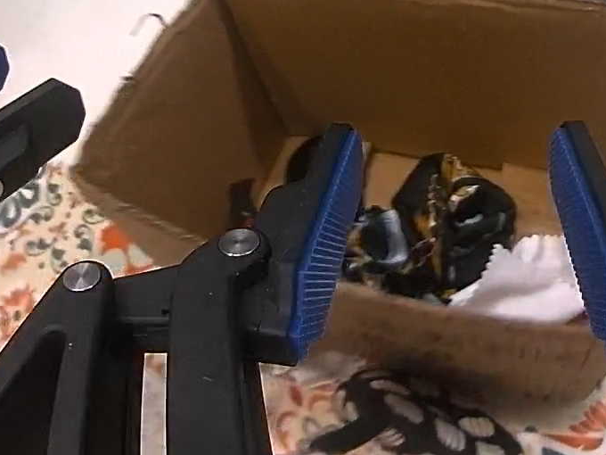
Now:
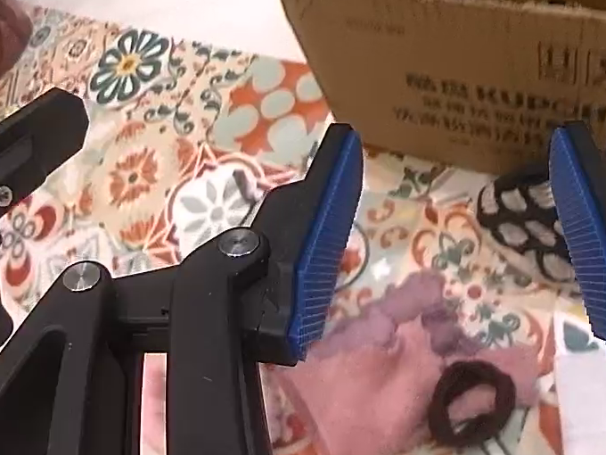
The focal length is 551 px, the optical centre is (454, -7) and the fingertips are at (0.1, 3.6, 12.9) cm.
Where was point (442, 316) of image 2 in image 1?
out of view
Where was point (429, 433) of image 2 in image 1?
out of view
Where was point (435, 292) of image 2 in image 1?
out of view
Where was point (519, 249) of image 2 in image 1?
[387, 441]
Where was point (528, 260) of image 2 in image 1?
out of view
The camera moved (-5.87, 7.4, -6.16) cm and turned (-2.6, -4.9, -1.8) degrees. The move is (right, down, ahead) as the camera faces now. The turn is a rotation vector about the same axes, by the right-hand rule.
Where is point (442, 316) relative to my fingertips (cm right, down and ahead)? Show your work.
Same point in image 1: out of view, so can't triangulate
Estimated depth: about 25.5 cm
Right of the camera: about -0.7 cm
Down from the camera: about 17.0 cm
Offset = (right, down, depth) - fingertips = (-0.7, 17.0, 25.5) - (0.1, 3.6, 12.9) = (-0.8, 13.4, 12.6) cm
If I closed now, would that point be between the fingertips? no
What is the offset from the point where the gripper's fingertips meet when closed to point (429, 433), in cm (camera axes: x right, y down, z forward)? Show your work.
Same point in image 1: out of view, so can't triangulate
Estimated depth: about 20.9 cm
Right of the camera: about -1.3 cm
Down from the camera: about 21.9 cm
Offset = (right, down, depth) - fingertips = (-1.3, 21.9, 20.9) - (0.1, 3.6, 12.9) = (-1.4, 18.3, 8.0) cm
If I closed now, would that point be between the fingertips? no
